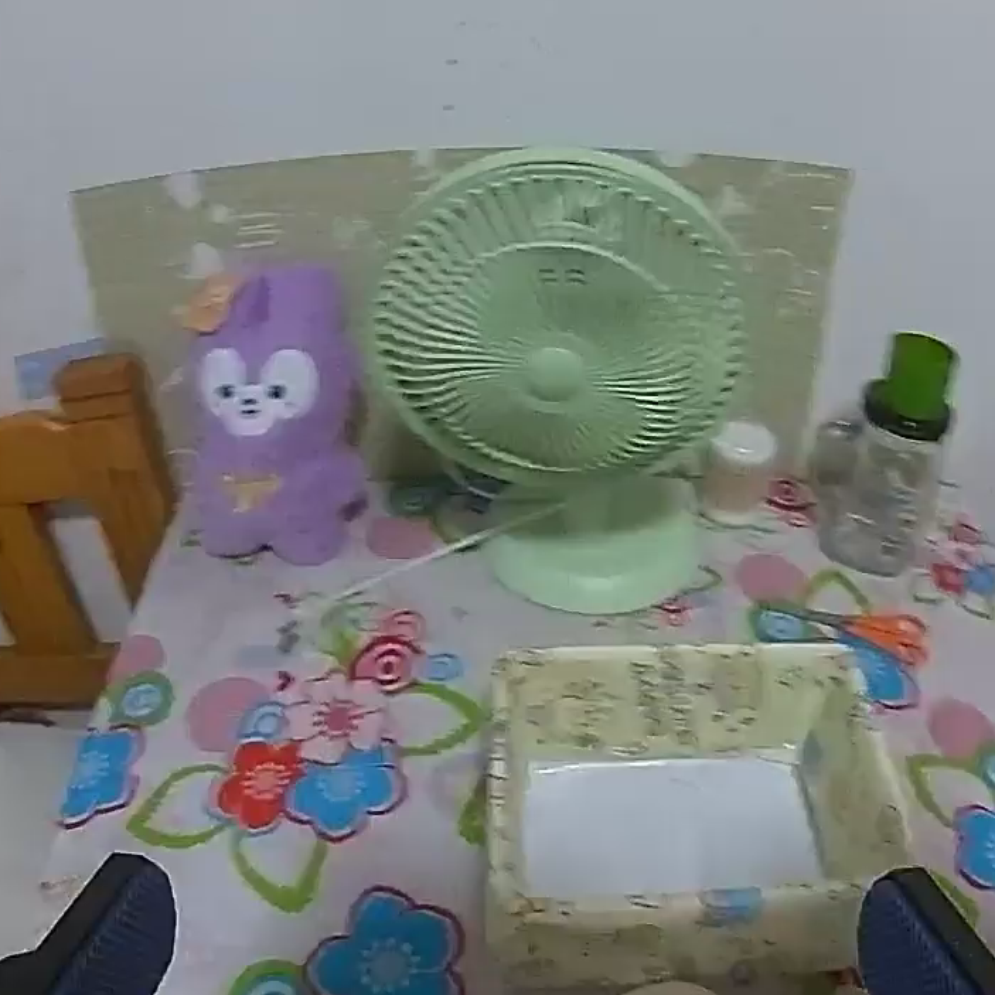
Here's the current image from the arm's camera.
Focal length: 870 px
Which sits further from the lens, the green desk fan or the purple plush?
the purple plush
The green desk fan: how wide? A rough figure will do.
about 213 mm
